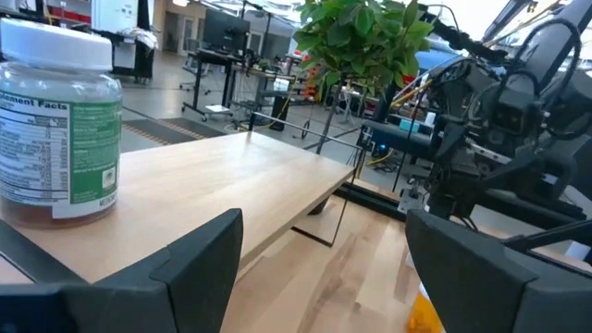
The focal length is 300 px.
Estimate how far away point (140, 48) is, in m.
4.98
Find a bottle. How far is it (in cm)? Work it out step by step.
Location: (60, 96)
Opposite edges: (61, 29), (61, 227)
Apparent span = 227 - 29 = 198 px
Physical span: about 11.4 cm
Distance = focal length * physical span / apparent span = 300 * 11.4 / 198 = 17.3 cm
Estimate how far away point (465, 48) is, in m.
1.02
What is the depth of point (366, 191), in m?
0.74
